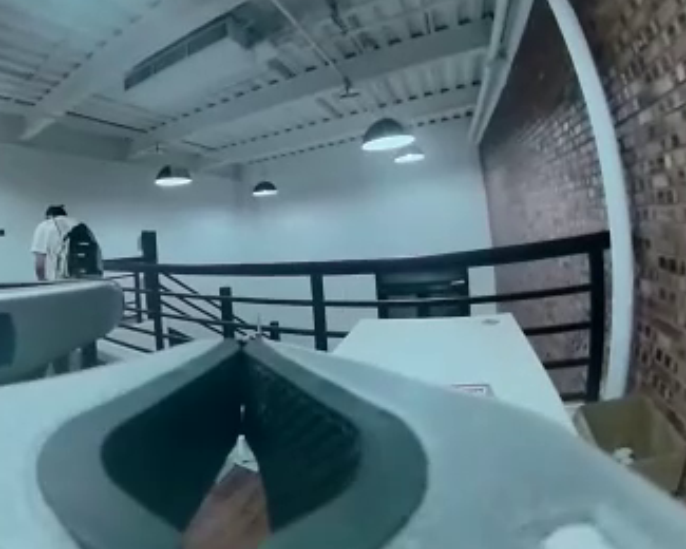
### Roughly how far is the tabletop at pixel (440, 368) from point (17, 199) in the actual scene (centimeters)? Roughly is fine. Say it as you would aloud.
Five hundred five centimetres.

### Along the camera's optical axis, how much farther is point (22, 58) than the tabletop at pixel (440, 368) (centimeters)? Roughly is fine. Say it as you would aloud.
Fifty-seven centimetres.

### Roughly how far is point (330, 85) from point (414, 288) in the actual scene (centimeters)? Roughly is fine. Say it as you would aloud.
Five hundred twenty-four centimetres.

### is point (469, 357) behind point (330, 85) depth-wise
No.

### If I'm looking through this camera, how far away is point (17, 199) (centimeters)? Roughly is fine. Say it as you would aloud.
Two hundred eighty-one centimetres.

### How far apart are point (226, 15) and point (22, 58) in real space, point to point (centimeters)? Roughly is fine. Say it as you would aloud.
Two hundred fifteen centimetres.

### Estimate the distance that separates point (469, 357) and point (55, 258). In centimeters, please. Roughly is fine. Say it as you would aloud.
Two hundred forty-five centimetres.

